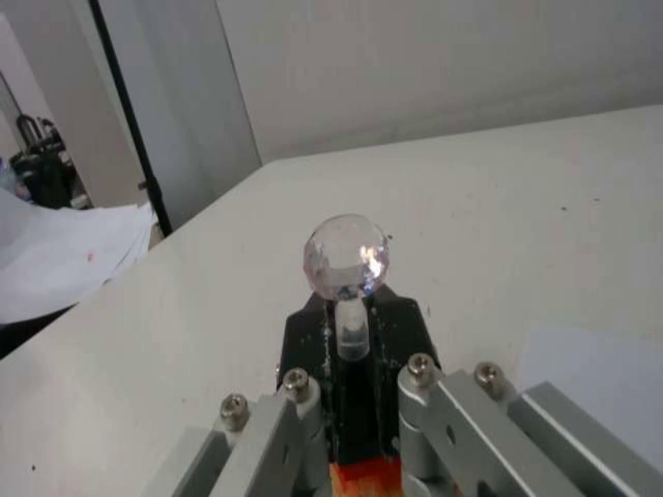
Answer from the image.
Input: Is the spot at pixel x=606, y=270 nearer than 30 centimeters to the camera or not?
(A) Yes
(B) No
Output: (A) Yes
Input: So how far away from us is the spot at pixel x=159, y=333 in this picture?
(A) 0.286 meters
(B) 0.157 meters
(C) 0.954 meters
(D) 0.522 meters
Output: (A) 0.286 meters
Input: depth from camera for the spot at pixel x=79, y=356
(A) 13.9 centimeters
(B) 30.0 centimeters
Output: (B) 30.0 centimeters
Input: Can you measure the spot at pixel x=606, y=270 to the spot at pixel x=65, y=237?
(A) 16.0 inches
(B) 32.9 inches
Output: (B) 32.9 inches
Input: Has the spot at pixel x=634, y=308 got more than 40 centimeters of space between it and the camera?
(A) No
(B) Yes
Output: (A) No
